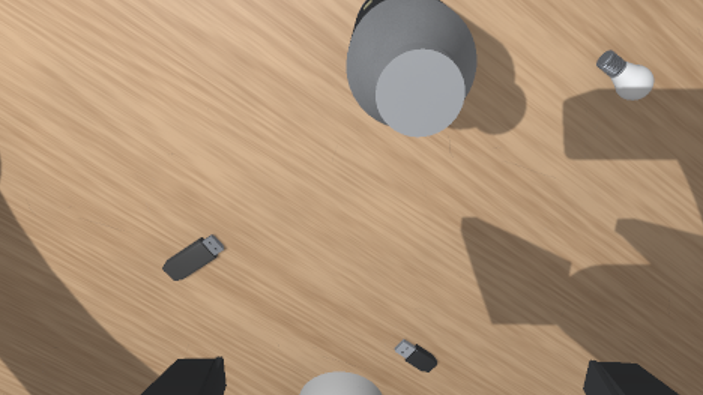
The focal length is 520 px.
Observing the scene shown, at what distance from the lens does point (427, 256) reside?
38.1 centimetres

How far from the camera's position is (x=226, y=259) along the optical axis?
38.9 centimetres

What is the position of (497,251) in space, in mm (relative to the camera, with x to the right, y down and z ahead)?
(107, 40, 377)

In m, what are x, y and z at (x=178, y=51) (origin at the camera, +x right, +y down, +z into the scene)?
(-0.109, -0.091, 0.324)

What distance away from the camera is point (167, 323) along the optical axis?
41.8cm

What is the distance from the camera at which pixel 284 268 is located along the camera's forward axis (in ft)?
1.28

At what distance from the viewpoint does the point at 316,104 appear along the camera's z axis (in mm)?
335

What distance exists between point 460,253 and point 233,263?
0.556 ft

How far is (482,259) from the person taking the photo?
38.0cm

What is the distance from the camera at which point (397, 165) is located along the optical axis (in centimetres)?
35.1

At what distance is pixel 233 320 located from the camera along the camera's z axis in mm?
414

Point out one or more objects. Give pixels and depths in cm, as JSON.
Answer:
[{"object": "plug", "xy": [193, 257], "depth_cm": 38.0}, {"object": "USB stick", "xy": [416, 356], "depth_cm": 41.2}, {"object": "bulb", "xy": [627, 75], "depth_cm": 30.3}, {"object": "bottle", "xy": [412, 71], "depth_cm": 17.1}]

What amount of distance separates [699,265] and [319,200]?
279 mm

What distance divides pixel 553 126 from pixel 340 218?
0.16 meters

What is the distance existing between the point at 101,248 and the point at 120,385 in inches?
5.48
